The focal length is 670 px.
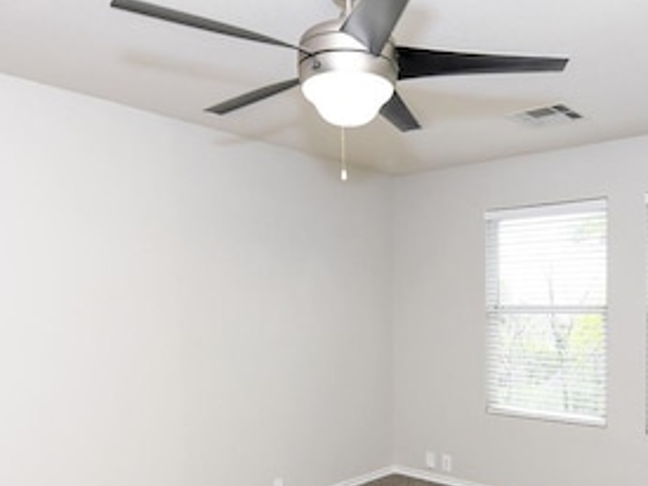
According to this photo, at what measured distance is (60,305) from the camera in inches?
140

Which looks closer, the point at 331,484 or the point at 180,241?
the point at 180,241

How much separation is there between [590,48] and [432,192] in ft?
8.25

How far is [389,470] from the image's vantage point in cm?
530

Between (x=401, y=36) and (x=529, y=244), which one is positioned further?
(x=529, y=244)

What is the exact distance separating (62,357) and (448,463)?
2.94m

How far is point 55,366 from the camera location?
138 inches

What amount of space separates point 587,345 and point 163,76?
307cm

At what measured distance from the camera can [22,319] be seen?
134 inches

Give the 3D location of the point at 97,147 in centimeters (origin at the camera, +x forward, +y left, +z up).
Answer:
(377, 117, 48)

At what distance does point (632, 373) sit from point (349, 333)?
6.73ft

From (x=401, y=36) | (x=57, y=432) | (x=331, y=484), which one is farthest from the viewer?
(x=331, y=484)

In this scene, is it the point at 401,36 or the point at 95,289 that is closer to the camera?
the point at 401,36

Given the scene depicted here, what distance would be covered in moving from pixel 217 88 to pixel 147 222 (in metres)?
0.91

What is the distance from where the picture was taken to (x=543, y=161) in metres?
4.64

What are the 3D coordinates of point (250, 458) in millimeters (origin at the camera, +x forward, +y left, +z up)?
(4324, 466, -1420)

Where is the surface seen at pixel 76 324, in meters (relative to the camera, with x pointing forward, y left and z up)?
(3.59, 1.26, -0.44)

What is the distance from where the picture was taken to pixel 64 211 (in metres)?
3.61

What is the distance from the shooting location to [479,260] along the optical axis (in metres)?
4.94

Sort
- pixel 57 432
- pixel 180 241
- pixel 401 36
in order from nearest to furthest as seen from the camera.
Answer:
pixel 401 36 < pixel 57 432 < pixel 180 241

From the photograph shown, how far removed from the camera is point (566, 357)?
14.6 ft

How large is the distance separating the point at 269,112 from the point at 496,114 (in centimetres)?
126

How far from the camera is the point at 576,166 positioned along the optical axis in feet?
14.6
